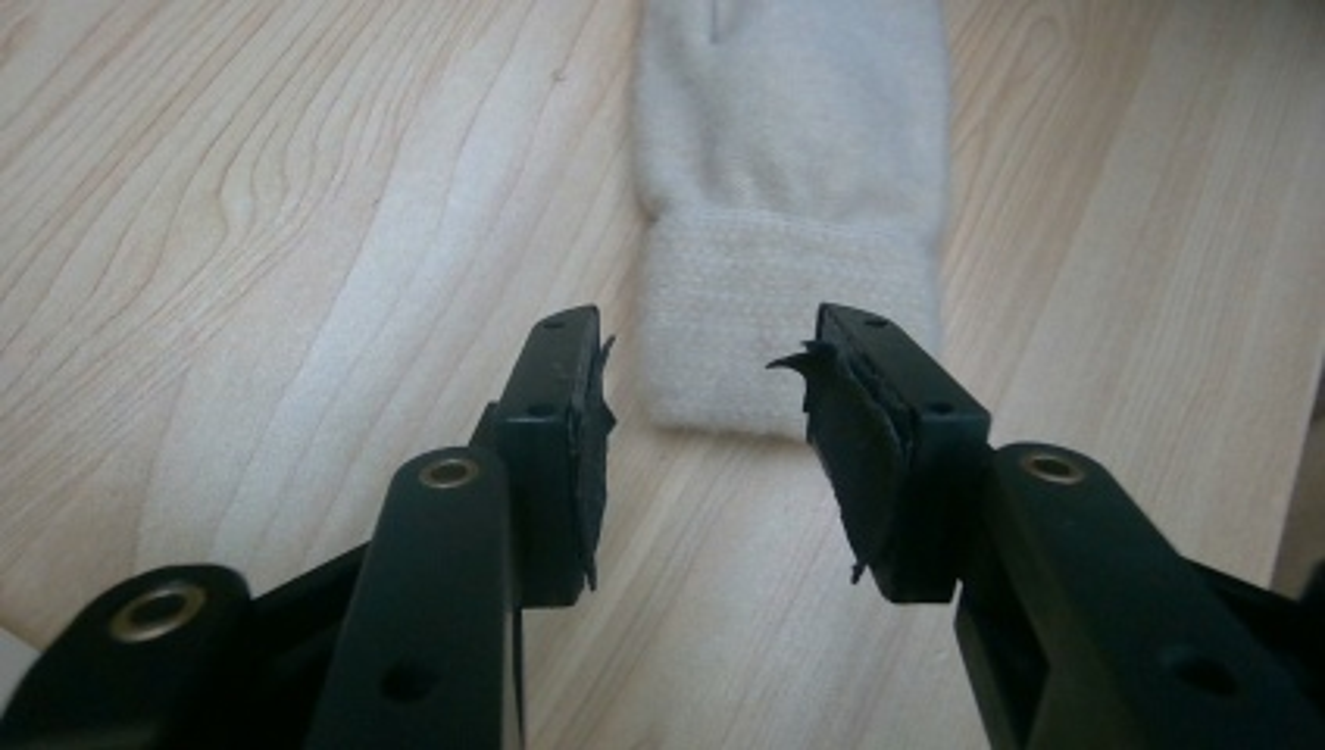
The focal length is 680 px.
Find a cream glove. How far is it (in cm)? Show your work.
Position in the image: (789, 189)
Endpoints: (651, 220), (945, 220)
Apparent size = 945 − 651 = 294 px
Real size ≈ 7.5 cm
Depth = focal length × real size / apparent size = 680 × 7.5 / 294 = 17.3 cm
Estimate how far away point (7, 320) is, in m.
0.154
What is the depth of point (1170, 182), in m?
0.211
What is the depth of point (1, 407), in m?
0.148
